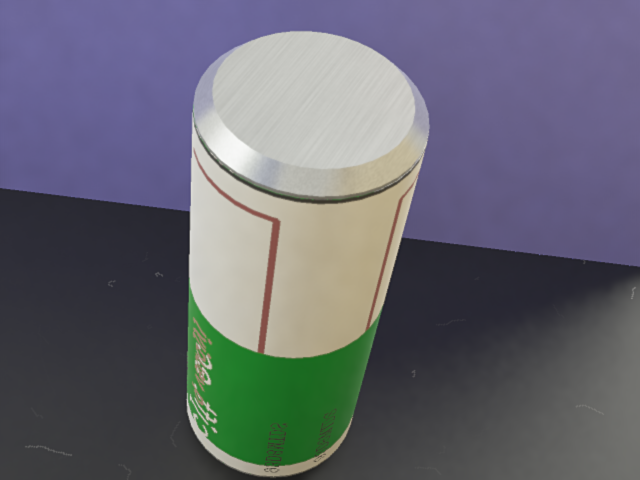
Tell me the distance from the camera to the can at column 293, row 241.
Options: 21.5 centimeters | 9.8 centimeters
21.5 centimeters

How far off is point column 561, row 41 from whoever took this picture?
Options: 44.4 centimeters | 20.4 centimeters | 30.1 centimeters | 65.5 centimeters
30.1 centimeters

What is the depth value of point column 266, row 28?
Options: 30.4 centimeters | 59.2 centimeters
30.4 centimeters

Distance from camera to point column 621, row 220: does it exceed 80 centimeters?
Options: No | Yes
No

Identify whichever of point column 584, row 29 and point column 481, row 204 lies farther from the camera.
Options: point column 481, row 204 | point column 584, row 29
point column 481, row 204

What's the camera depth reading for point column 41, row 308?
Options: 33.4 centimeters | 18.0 centimeters
33.4 centimeters

